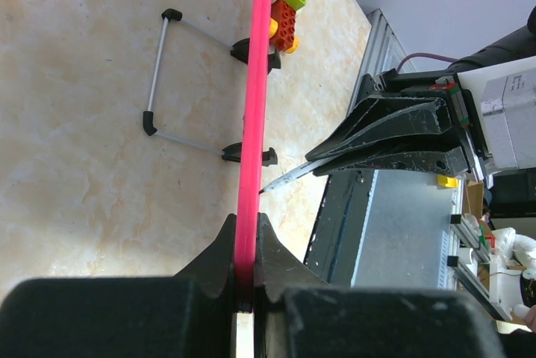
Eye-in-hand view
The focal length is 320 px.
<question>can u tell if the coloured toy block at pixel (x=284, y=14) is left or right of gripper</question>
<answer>right</answer>
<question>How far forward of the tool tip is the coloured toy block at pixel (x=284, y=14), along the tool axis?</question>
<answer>around 415 mm</answer>
